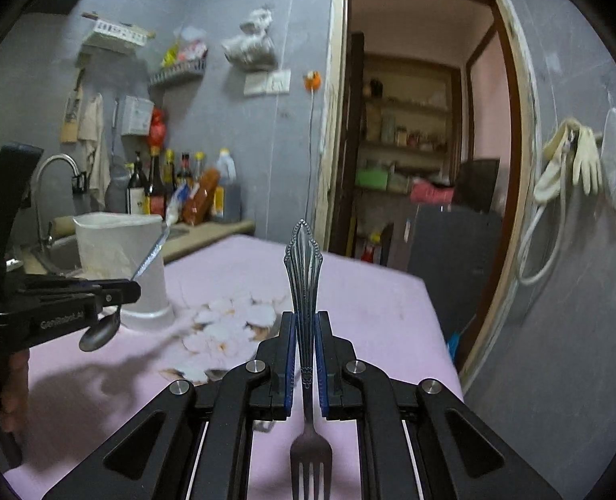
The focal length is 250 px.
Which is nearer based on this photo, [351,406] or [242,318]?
[351,406]

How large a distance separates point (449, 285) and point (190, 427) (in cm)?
124.9

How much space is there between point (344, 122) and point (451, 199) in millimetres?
1049

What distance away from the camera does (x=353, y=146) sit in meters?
1.528

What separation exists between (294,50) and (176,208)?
68.1 centimetres

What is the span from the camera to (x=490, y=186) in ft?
3.072

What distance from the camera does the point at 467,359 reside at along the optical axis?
0.797 meters

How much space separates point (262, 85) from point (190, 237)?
568 mm

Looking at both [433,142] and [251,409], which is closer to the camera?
[251,409]

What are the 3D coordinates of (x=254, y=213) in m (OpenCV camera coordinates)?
(-0.185, -0.127, 0.840)

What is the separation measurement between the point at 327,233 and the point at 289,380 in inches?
30.00

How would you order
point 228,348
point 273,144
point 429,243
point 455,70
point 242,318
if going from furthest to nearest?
1. point 455,70
2. point 429,243
3. point 273,144
4. point 242,318
5. point 228,348

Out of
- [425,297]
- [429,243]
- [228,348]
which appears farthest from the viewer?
[429,243]

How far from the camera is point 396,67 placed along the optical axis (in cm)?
158.4

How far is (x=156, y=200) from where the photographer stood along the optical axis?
0.708 m

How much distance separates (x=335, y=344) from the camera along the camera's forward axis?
93 millimetres

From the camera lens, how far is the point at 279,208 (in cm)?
81.3

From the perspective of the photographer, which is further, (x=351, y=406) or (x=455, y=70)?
(x=455, y=70)

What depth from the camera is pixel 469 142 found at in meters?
1.426

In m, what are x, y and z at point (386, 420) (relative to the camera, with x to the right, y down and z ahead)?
(0.021, 0.044, 0.050)

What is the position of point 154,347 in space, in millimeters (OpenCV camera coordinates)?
(-166, 105, 214)

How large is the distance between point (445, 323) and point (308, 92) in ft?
4.003

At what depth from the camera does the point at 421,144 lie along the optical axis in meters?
1.726
